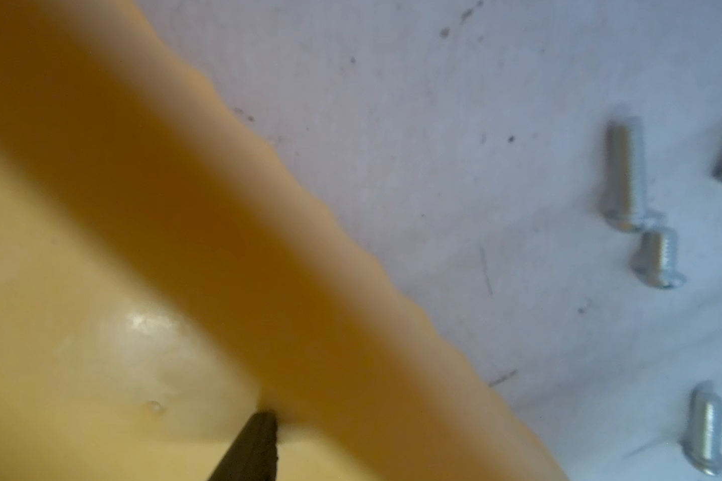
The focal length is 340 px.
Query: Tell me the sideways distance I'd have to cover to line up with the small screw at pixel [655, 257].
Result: right 85 mm
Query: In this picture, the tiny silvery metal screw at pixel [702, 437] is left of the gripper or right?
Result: right
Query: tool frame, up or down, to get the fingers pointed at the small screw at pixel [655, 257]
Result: up
